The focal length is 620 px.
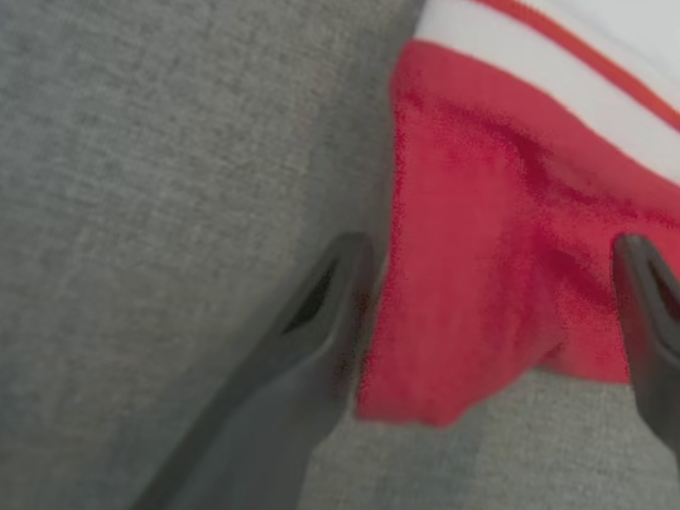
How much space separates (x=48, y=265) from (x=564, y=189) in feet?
0.269

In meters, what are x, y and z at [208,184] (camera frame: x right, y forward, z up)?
(-0.020, 0.101, 0.011)

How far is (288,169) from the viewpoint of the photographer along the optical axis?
106mm

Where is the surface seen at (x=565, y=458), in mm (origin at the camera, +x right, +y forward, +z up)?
(47, 126, -43)

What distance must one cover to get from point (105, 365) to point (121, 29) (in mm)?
49

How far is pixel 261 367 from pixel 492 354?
0.044 m

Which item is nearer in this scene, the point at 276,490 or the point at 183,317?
the point at 276,490

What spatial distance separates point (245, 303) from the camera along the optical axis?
0.337ft

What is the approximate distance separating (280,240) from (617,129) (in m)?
0.062

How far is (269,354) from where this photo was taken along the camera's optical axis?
83 mm

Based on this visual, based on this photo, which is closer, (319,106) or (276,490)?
(276,490)

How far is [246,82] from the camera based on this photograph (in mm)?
104

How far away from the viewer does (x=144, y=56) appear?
9.8cm

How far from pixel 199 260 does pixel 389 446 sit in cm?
4.6

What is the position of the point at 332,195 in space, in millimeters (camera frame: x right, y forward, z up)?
(-1, 108, 10)

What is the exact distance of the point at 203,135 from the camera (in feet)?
0.331

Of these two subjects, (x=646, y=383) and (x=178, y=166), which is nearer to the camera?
(x=646, y=383)

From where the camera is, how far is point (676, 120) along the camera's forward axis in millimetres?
113

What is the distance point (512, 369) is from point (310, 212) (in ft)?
0.153

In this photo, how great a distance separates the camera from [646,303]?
8.1cm

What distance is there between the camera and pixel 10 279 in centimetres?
9.2
